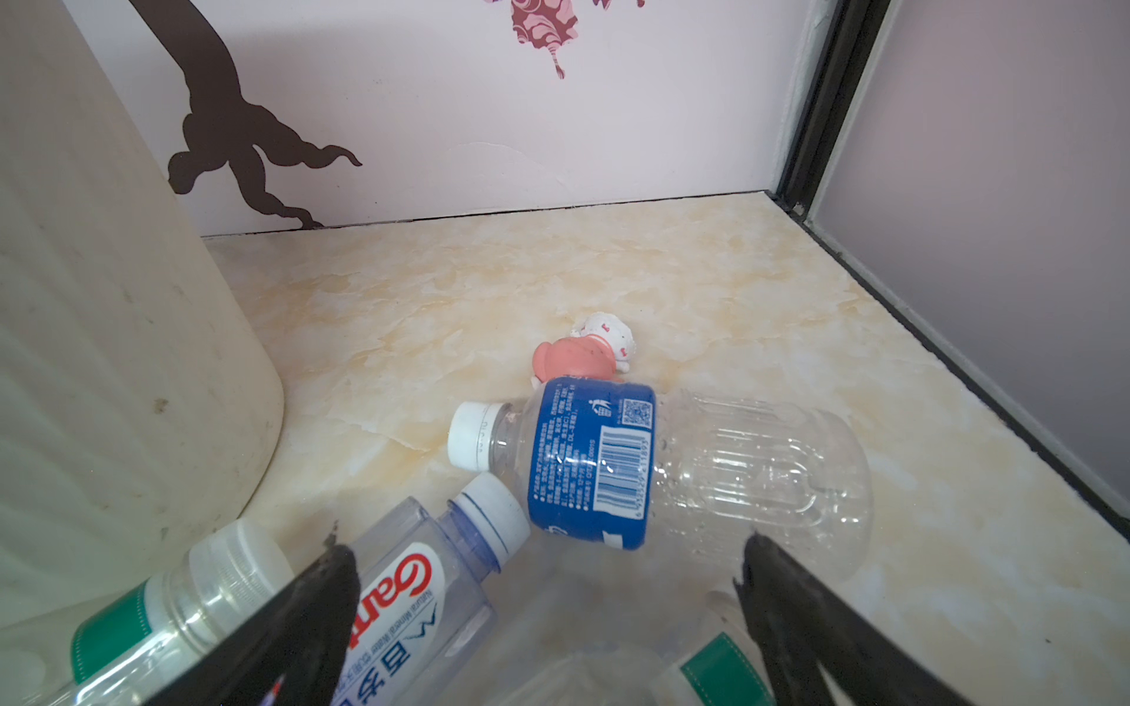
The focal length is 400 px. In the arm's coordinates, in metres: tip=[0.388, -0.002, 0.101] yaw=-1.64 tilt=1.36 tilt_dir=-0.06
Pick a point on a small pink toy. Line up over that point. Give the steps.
Small pink toy: at (580, 353)
Spot straight below the gripper: (568, 677)
Gap right in the picture ≈ 0.012 m
Gap up in the picture ≈ 0.131 m
Picture right, in the arm's axes = (cos(yaw), sin(yaw)) = (cos(-1.64), sin(-1.64)) = (-0.069, -0.998)
Picture up, in the arm's axes = (-sin(yaw), cos(yaw)) = (0.998, -0.069)
Move = gap right · picture right + gap up · picture up = 0.012 · (-0.069, -0.998) + 0.131 · (0.998, -0.069) = (0.130, -0.021) m
Target = tip + move = (0.388, -0.002) + (0.130, -0.021) = (0.518, -0.023) m
Length of the move = √(0.130² + (-0.021)²) = 0.132 m
Lined up before moving (within 0.02 m)? 0.132 ≥ 0.02, so no
